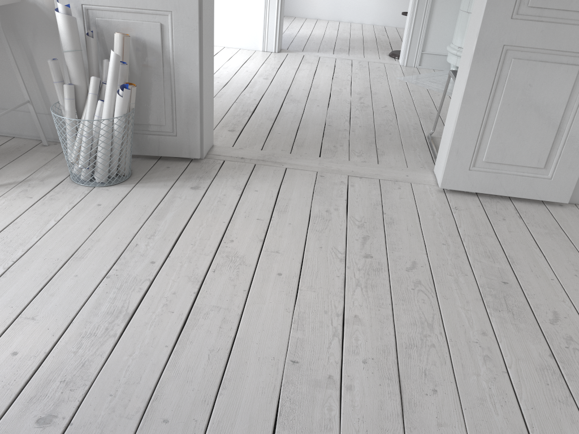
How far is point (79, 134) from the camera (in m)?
2.393
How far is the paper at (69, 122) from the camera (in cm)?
240.4
